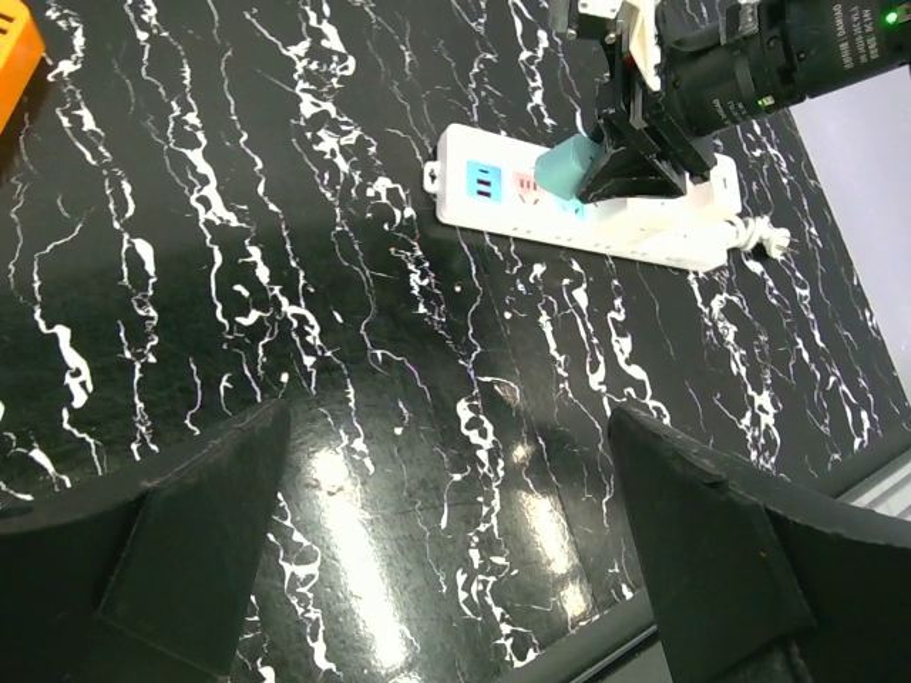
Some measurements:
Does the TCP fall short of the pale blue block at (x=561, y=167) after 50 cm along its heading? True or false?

False.

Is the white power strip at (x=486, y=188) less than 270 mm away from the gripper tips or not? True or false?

False.

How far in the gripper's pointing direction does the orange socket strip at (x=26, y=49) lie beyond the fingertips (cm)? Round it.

The orange socket strip at (x=26, y=49) is 29 cm ahead.

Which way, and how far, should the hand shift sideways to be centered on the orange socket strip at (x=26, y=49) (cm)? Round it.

About 27 cm left, I think.

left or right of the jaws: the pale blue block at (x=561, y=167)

Looks like right.

